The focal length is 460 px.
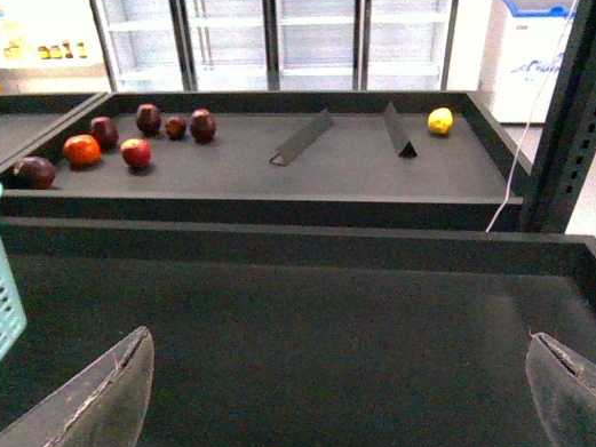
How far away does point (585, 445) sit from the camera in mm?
80

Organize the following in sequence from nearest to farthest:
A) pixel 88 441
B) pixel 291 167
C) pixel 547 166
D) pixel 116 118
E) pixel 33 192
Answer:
1. pixel 88 441
2. pixel 547 166
3. pixel 33 192
4. pixel 291 167
5. pixel 116 118

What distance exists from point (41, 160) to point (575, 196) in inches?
43.43

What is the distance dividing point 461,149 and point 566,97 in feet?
1.768

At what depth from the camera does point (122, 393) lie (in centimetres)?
8.2

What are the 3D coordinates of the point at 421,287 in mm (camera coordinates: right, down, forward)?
(203, 105, 741)

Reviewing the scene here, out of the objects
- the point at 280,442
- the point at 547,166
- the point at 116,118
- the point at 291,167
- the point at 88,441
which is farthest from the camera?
the point at 116,118

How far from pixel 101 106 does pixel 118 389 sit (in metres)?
1.510

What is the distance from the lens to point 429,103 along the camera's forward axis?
4.890 ft

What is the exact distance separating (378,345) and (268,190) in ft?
1.682

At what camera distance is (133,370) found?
8.5cm

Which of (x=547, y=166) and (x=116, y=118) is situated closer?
(x=547, y=166)

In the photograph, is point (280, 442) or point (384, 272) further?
point (384, 272)

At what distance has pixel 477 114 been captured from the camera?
4.360ft

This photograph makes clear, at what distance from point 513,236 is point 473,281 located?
0.333 ft

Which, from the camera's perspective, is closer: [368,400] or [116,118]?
[368,400]

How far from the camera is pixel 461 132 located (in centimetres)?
135.0

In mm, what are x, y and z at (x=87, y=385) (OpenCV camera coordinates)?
(-36, 28, 77)

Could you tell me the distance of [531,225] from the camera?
81.3cm

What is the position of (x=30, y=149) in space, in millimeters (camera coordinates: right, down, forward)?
(-651, -180, 1116)

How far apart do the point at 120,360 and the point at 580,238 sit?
830 mm

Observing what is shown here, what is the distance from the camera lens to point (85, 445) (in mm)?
71

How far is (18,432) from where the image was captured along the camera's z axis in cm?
6.5
